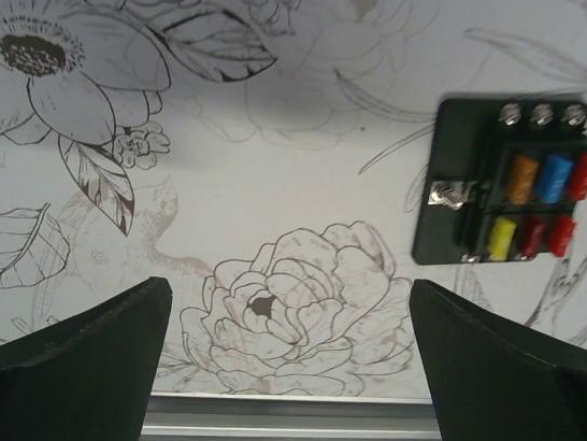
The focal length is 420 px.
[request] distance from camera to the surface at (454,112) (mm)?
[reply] around 187 mm
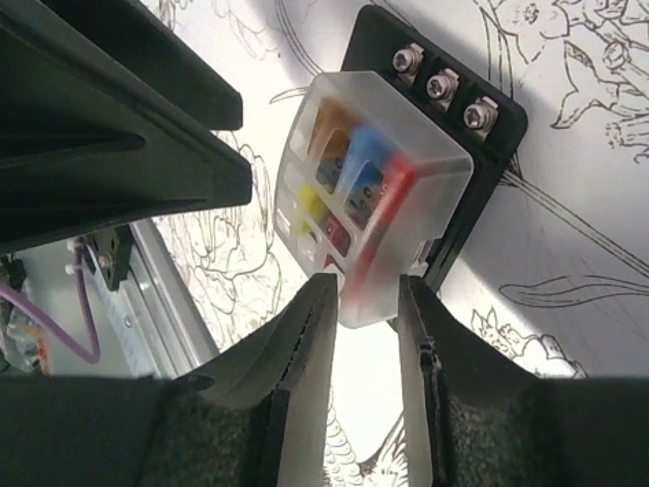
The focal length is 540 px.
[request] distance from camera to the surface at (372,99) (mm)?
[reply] around 146 mm
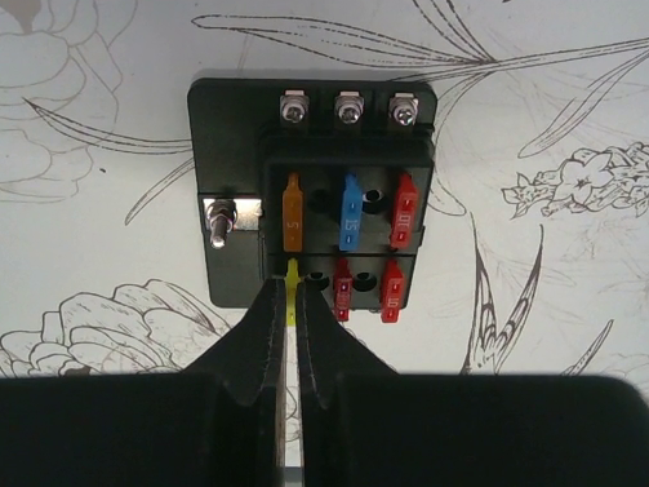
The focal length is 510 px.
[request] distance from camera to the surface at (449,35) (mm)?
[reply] around 137 mm
